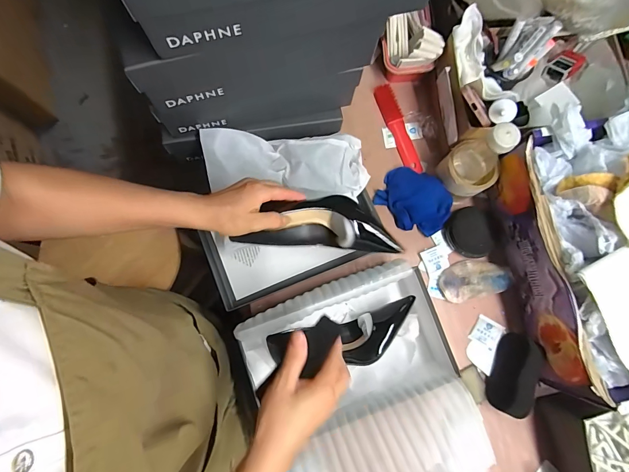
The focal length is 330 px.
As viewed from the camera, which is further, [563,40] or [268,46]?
[563,40]

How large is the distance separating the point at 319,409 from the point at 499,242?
0.45m

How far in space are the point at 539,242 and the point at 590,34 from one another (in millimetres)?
397

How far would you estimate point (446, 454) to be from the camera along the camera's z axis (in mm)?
434

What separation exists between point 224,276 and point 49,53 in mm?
1364

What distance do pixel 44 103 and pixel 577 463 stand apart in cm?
189.6

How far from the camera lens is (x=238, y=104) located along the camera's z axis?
1.568 ft

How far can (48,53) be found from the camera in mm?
1297

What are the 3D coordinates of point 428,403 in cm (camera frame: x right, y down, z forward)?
(16.2, 23.8, 47.7)

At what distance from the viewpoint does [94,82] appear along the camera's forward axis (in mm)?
1351

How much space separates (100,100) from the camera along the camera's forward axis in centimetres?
136.1

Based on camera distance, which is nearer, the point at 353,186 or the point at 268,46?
the point at 268,46

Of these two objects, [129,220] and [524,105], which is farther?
[524,105]

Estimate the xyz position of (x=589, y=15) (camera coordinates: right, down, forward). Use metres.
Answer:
(0.458, -0.367, 0.557)

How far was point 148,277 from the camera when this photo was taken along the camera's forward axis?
689 mm

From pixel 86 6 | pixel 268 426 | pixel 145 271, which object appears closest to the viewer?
pixel 268 426

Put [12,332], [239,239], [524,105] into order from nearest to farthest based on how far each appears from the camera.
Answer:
[12,332]
[239,239]
[524,105]

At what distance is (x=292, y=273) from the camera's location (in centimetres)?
60.3

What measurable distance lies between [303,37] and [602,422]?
2.436ft

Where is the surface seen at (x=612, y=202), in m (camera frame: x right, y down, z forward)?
(0.402, -0.044, 0.452)

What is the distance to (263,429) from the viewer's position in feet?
1.05

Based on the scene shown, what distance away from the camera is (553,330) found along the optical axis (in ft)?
1.69

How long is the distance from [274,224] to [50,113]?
1.36 meters
